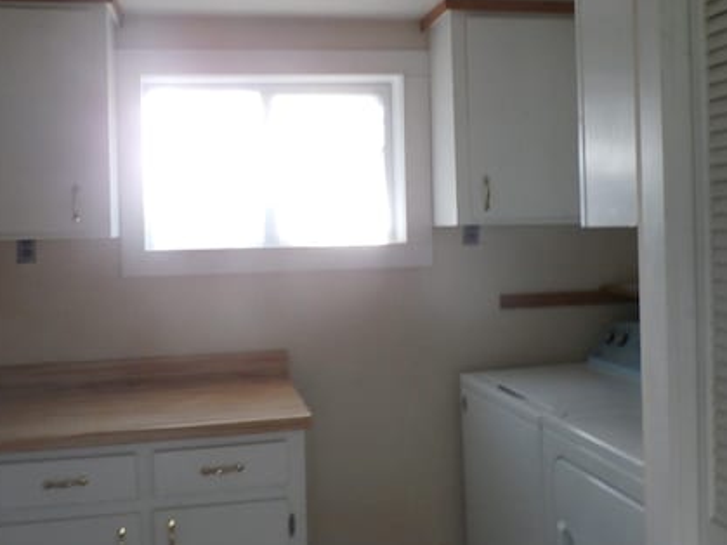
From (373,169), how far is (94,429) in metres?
1.35

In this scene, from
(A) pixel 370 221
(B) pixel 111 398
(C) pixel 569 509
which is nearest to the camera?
(C) pixel 569 509

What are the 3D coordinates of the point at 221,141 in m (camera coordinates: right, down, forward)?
(-0.52, -0.48, 2.67)

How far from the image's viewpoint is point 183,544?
2.11m

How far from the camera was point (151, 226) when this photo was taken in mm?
2642

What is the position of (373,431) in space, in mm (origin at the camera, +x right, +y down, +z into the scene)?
(37, 582, 2756)

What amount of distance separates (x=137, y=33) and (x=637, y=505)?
2.09 metres

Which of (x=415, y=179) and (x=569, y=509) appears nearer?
(x=569, y=509)

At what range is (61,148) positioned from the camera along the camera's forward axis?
7.31ft

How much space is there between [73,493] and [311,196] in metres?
1.28

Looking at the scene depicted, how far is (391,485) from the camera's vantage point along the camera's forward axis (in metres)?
2.78

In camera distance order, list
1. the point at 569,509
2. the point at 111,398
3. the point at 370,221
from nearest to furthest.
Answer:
the point at 569,509 < the point at 111,398 < the point at 370,221

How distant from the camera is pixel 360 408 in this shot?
274 cm

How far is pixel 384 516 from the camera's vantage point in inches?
109

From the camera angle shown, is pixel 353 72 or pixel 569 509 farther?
pixel 353 72

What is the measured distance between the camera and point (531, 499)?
2.19 m

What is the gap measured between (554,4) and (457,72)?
1.34 ft

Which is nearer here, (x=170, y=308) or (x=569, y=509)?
(x=569, y=509)

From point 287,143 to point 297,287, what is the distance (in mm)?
534

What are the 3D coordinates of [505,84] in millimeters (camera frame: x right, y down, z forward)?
(476, -632, 2462)

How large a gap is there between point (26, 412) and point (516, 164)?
174 centimetres

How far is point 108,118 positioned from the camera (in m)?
2.27

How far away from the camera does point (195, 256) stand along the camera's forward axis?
257 cm
